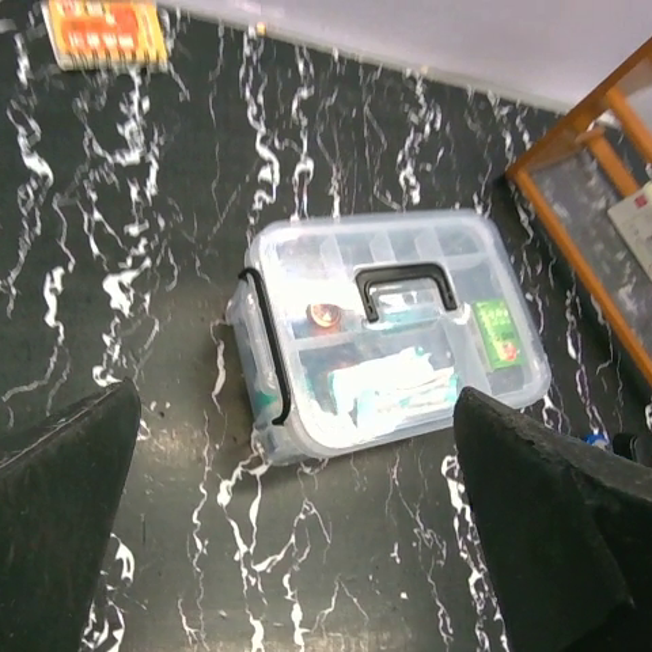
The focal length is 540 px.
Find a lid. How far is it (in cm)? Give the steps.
Pixel: (398, 311)
Edge pixels: (372, 215), (427, 431)
Apparent span = sqrt((427 - 372)**2 + (431 - 215)**2) = 223 px
Physical span ~ 16.5 cm
Distance = focal length * physical span / apparent span = 540 * 16.5 / 223 = 40.0 cm
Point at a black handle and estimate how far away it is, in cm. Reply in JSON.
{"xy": [371, 277], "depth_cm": 38.8}
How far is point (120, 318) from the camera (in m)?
0.453
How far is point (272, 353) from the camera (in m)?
0.351
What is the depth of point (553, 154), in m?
0.659
